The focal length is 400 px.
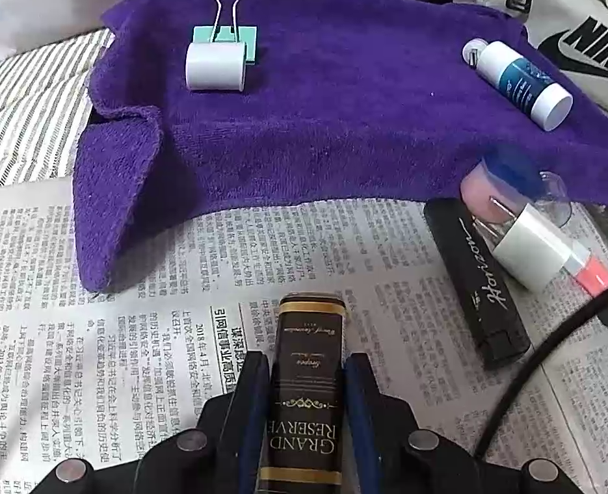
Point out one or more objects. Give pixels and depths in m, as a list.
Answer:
- striped bedsheet (6,125): 0.188 m
- purple towel (344,105): 0.219 m
- white roll (216,66): 0.193 m
- Nike bag (584,8): 0.261 m
- newspaper (51,333): 0.119 m
- green binder clip (225,30): 0.228 m

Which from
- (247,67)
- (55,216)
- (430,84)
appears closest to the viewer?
(55,216)

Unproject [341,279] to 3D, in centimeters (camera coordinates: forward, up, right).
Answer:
(15.1, -1.2, 1.4)

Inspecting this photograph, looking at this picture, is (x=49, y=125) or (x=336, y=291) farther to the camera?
(x=49, y=125)

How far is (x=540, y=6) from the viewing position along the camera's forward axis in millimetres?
279

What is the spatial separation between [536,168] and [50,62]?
0.333 meters

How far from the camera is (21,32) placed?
22.6cm

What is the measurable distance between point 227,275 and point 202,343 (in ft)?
0.094

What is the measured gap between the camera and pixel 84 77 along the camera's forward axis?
0.226 metres

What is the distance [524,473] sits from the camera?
6.4cm

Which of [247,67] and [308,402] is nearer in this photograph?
[308,402]

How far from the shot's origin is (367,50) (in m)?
0.274

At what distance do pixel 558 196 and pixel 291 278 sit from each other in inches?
5.63

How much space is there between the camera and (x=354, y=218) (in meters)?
0.171

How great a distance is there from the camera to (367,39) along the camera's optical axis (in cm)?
28.9

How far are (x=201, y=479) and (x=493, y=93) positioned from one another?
310 millimetres

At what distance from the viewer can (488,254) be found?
0.156 meters

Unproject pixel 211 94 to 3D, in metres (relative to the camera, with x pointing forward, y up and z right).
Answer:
(0.210, 0.086, -0.052)
